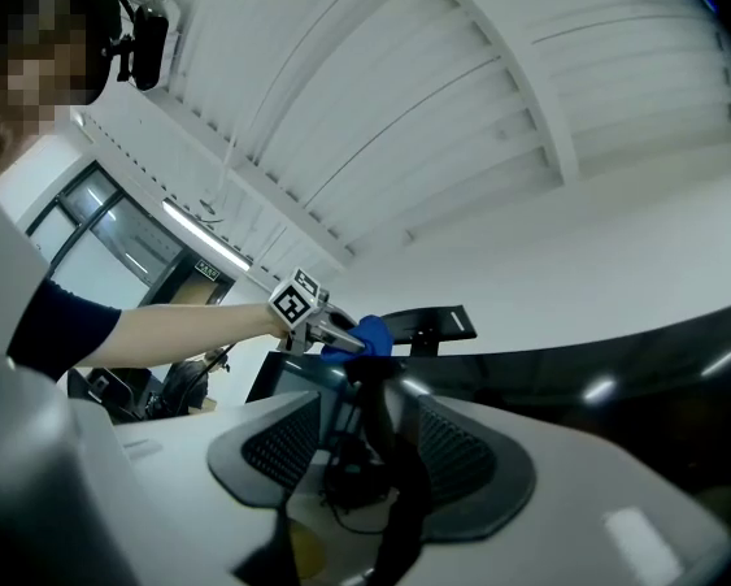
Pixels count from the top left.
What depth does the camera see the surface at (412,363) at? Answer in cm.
Roughly 29.1 centimetres from the viewpoint.
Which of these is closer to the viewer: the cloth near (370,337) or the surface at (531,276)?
Pretty sure it's the cloth near (370,337).
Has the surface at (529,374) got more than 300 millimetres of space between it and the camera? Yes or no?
no
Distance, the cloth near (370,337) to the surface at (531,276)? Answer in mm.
My estimate is 724 millimetres.
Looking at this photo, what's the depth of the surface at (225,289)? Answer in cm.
The surface at (225,289) sits about 277.8 centimetres away.
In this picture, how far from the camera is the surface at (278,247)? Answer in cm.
225.1 centimetres.
